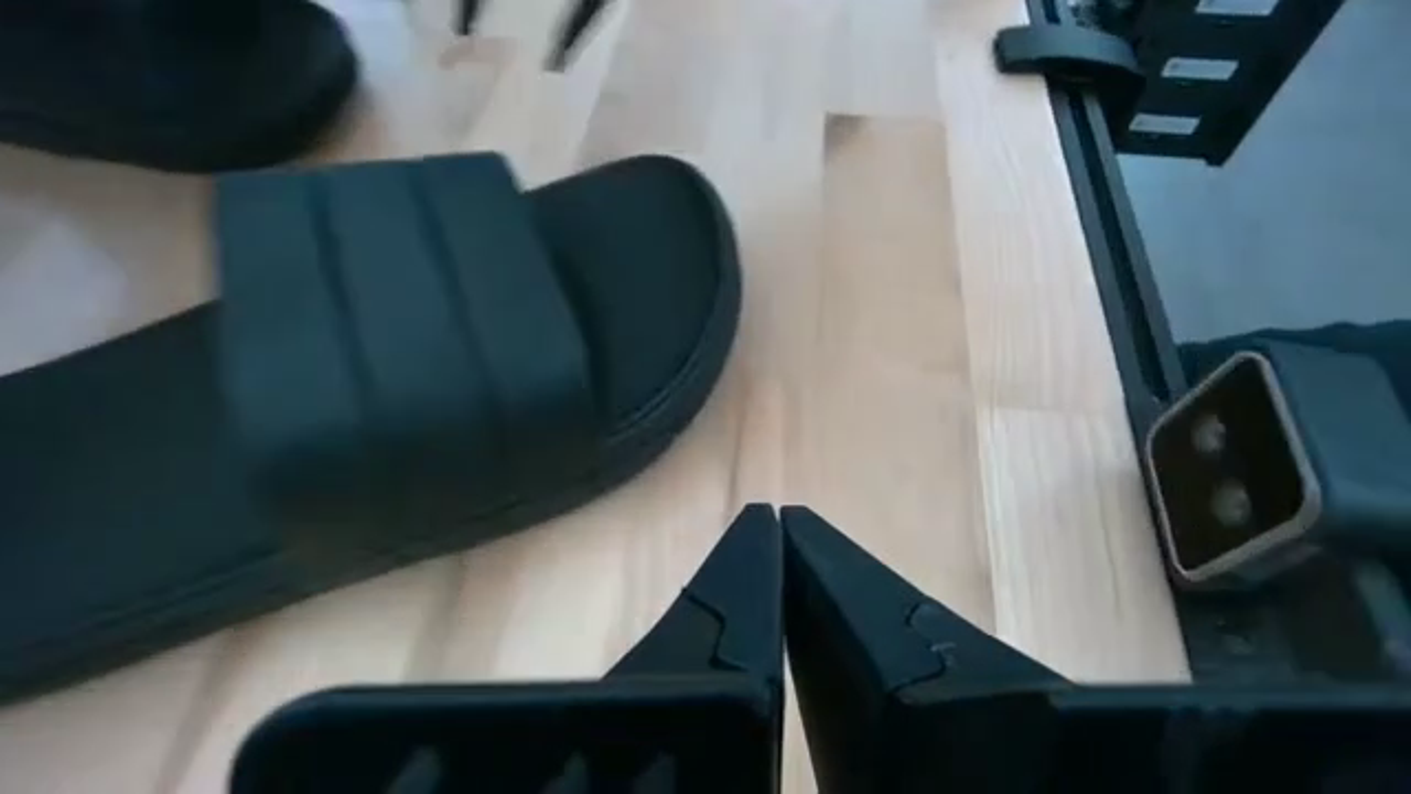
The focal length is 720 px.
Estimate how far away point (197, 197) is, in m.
0.27
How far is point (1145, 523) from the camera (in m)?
0.19
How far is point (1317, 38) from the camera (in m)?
0.47
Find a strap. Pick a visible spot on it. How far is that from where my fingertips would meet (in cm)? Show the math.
Where the fingertips would meet: at (777, 529), depth ≈ 11.0 cm
Strap: at (408, 387), depth ≈ 15.3 cm
Ahead = object depth - fingertip depth = 15.3 - 11.0 = 4.3 cm
Right of the fingertips ≈ -7.5 cm
Down from the fingertips ≈ -2.3 cm
Straight-line distance = √(ahead² + right² + down²) = √(4.3² + (-7.5)² + (-2.3)²) = 8.9 cm
